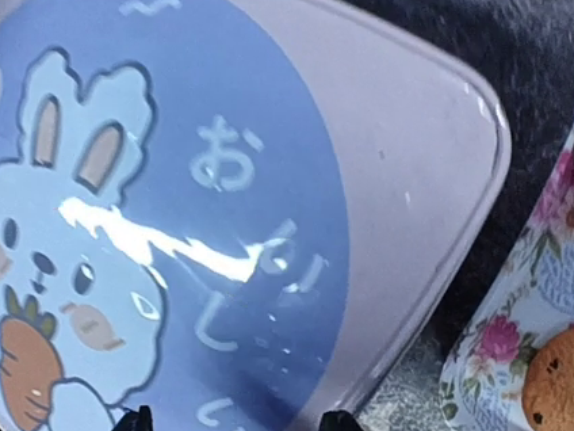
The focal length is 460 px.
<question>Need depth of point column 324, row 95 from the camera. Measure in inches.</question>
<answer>Approximately 3.9 in</answer>
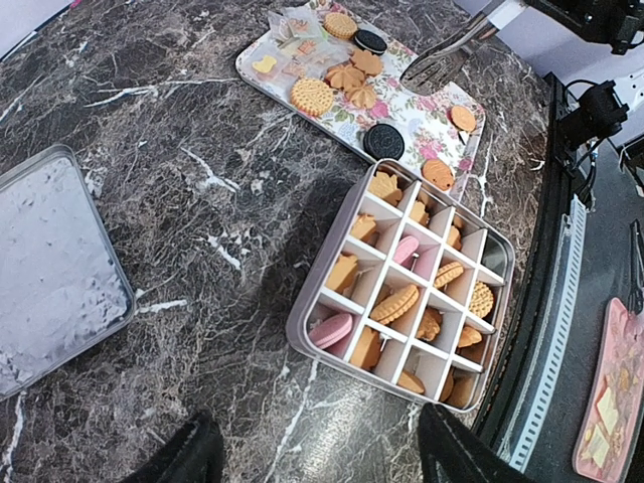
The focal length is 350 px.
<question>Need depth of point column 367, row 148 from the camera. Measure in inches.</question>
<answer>Approximately 13.8 in</answer>
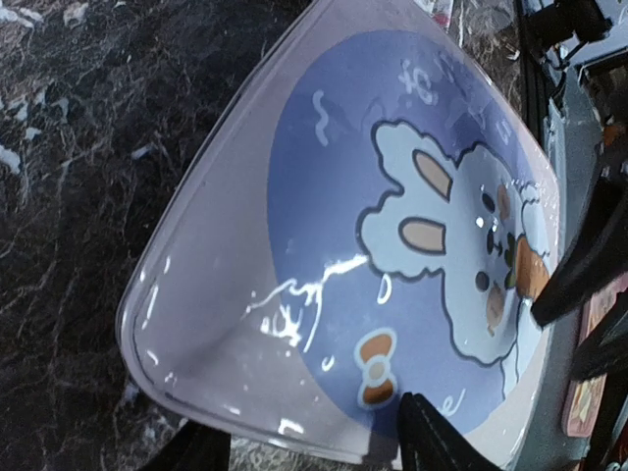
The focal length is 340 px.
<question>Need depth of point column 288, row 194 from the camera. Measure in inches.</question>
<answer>Approximately 3.2 in</answer>
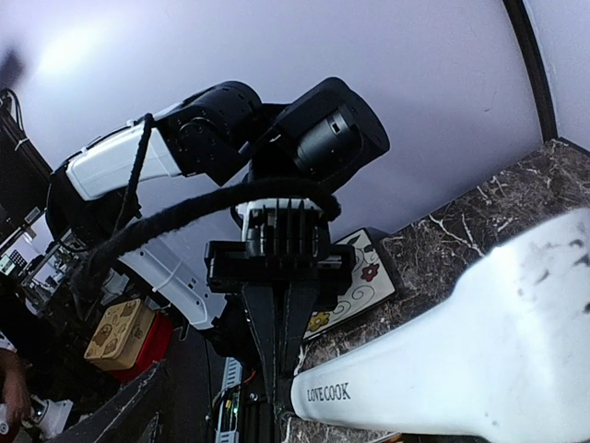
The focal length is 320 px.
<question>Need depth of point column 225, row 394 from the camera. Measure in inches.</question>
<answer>Approximately 20.3 in</answer>
